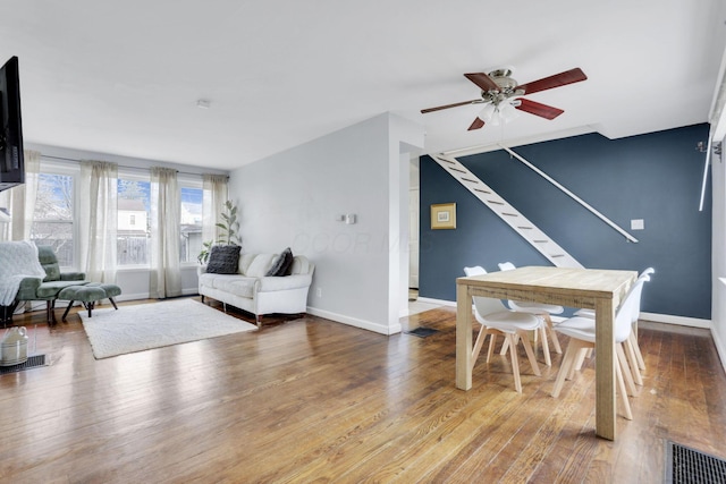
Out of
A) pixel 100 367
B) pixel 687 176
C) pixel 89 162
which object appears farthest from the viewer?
pixel 89 162

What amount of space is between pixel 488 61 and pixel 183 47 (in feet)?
7.44

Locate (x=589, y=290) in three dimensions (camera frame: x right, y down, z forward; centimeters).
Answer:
(125, 27, 193)

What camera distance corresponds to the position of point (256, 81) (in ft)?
10.0

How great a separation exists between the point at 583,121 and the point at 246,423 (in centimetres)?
446

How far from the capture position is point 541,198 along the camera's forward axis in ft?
15.8

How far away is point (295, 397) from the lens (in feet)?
7.45

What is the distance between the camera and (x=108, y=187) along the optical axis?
221 inches

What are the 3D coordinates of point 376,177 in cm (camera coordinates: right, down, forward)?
(15, -72, 389)

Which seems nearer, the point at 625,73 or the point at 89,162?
the point at 625,73

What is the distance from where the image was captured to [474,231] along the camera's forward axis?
207 inches

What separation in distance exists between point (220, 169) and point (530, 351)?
20.9 feet

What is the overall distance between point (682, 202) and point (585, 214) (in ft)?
3.10

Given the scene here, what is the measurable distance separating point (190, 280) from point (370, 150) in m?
4.61

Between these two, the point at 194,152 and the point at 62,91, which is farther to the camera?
the point at 194,152

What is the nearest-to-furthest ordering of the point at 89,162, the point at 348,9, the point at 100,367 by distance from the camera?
the point at 348,9 → the point at 100,367 → the point at 89,162

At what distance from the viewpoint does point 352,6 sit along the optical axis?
6.77 ft

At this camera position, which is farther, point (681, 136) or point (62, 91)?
point (681, 136)

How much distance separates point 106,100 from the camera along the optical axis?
3.45 metres

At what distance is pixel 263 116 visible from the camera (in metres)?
3.92

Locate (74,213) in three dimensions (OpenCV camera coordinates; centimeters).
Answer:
(-452, -44, 546)

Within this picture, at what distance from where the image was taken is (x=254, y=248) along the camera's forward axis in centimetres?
622

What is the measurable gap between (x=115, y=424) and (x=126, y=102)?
120 inches
